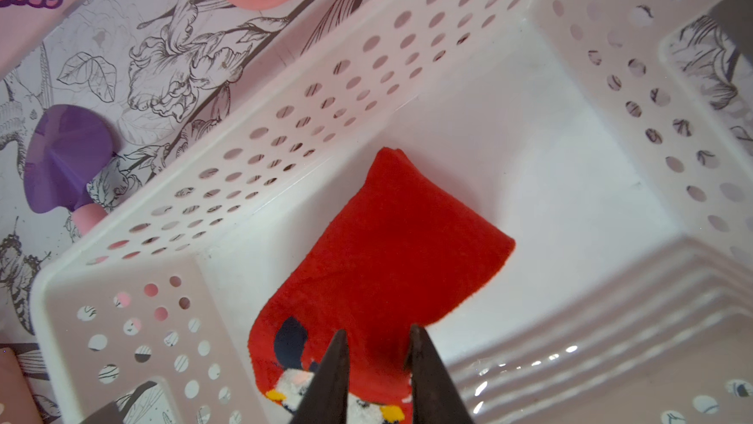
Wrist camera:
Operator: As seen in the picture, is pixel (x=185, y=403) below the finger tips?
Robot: Yes.
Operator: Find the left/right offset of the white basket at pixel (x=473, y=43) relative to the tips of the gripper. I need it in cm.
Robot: 5.2 centimetres right.
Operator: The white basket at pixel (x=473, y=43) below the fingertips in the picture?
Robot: No.
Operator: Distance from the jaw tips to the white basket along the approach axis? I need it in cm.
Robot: 11.8 centimetres forward.
